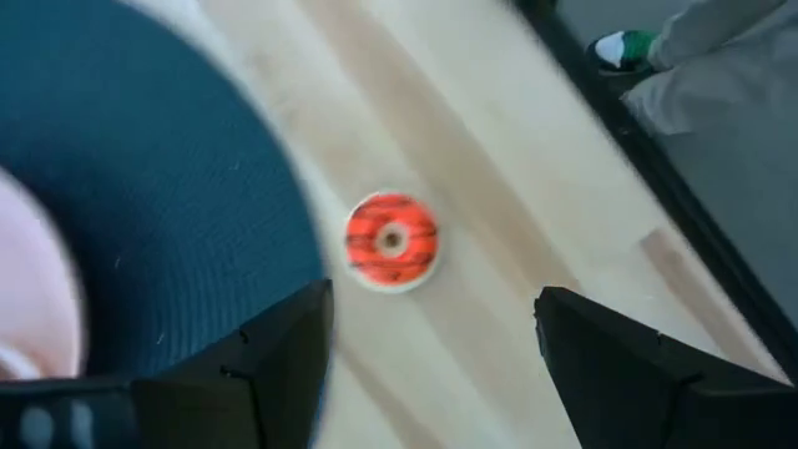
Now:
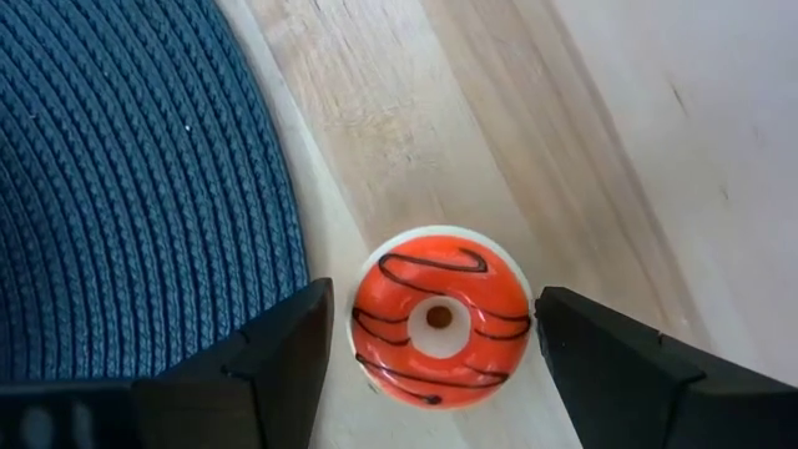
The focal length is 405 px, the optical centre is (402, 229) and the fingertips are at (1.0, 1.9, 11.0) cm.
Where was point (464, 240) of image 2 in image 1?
[397, 195]
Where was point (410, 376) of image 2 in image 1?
[381, 265]
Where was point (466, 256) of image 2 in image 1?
[399, 200]
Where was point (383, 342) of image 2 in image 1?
[363, 251]
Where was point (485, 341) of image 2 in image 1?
[416, 241]
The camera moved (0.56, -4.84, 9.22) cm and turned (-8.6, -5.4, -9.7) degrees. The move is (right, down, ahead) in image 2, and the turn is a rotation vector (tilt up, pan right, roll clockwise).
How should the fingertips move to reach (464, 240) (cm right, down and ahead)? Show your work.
Same point in image 1: (397, 195)
Lens distortion: small
Corrected for the turn = (397, 195) rotated by (8.6, 5.4, 9.7) degrees = (447, 135)
Shift in y = 135 − 240 = -105 px
Pixels from centre = 135 − 229 = -94 px
Depth = (focal length × move down − pixels from centre × move ahead) ÷ shift = (405 × (-4.84) − (-94) × 9.22) ÷ (-105) = (-1960.2 − (-866.68)) ÷ (-105) = -1093.52 ÷ (-105) = 10.4 cm
Right of the camera = (x − centre x) × depth ÷ focal length = (464 − 402) × 10.4 ÷ 405 = 1.6 cm
Down from the camera = (y − centre y) × depth ÷ focal length = (240 − 229) × 10.4 ÷ 405 = 0.3 cm
From the fingertips = (right, down, depth) − fingertips = (1.6, 0.3, 10.4) − (1.0, 1.9, 11.0) = (0.6, -1.6, -0.6) cm
Would closing now pinch that exact spot? maybe
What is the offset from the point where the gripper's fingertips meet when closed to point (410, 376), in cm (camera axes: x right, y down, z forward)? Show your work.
Same point in image 1: (381, 265)
Lens distortion: small
Corrected for the turn = (381, 265) rotated by (8.6, 5.4, 9.7) degrees = (418, 204)
Shift in y = 204 − 376 = -172 px
Pixels from centre = 204 − 229 = -25 px
Depth = (focal length × move down − pixels from centre × move ahead) ÷ shift = (405 × (-4.84) − (-25) × 9.22) ÷ (-172) = (-1960.2 − (-230.5)) ÷ (-172) = -1729.7 ÷ (-172) = 10.1 cm
Right of the camera = (x − centre x) × depth ÷ focal length = (410 − 402) × 10.1 ÷ 405 = 0.2 cm
Down from the camera = (y − centre y) × depth ÷ focal length = (376 − 229) × 10.1 ÷ 405 = 3.7 cm
From the fingertips = (right, down, depth) − fingertips = (0.2, 3.7, 10.1) − (1.0, 1.9, 11.0) = (-0.8, 1.8, -0.9) cm
Would closing now pinch that exact spot? maybe
